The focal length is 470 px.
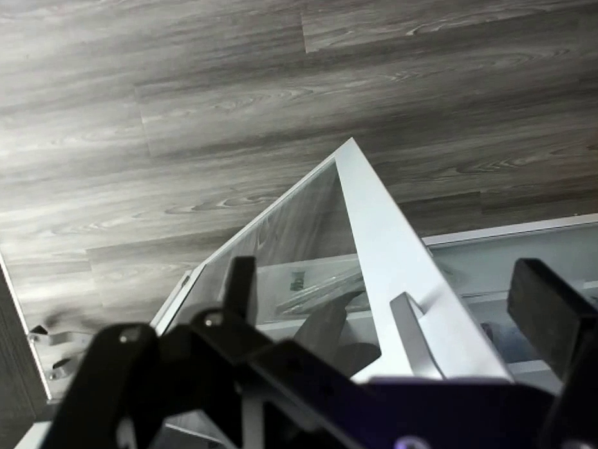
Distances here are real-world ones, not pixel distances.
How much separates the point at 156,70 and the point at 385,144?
2.242ft

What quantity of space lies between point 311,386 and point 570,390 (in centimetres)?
4.6

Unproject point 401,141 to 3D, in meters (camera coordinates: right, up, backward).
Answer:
(0.295, 0.240, -1.365)

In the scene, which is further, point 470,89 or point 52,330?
point 52,330

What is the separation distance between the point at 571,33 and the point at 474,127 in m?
0.335

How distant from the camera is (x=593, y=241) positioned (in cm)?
127.7

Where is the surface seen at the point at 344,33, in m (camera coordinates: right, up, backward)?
(0.123, 0.518, -1.283)

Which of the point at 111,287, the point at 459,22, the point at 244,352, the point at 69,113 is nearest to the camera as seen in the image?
the point at 244,352

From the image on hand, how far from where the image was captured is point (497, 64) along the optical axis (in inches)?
50.94

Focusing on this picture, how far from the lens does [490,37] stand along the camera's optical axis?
4.180ft

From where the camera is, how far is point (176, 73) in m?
1.332

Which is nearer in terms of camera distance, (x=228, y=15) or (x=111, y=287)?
(x=228, y=15)

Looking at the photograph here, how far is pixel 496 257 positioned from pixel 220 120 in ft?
2.843

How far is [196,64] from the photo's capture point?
132.2cm

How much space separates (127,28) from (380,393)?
1424 millimetres

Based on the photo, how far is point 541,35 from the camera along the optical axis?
1.268 metres

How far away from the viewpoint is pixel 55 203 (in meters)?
1.463

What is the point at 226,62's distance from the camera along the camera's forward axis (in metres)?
1.318

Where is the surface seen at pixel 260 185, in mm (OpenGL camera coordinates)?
(-117, 116, -1421)

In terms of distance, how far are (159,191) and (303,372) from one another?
4.664 ft

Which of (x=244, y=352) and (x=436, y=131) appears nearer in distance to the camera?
(x=244, y=352)

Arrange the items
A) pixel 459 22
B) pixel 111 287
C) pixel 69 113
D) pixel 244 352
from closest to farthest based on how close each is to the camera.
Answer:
pixel 244 352 < pixel 459 22 < pixel 69 113 < pixel 111 287

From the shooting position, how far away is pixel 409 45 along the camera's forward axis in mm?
1287
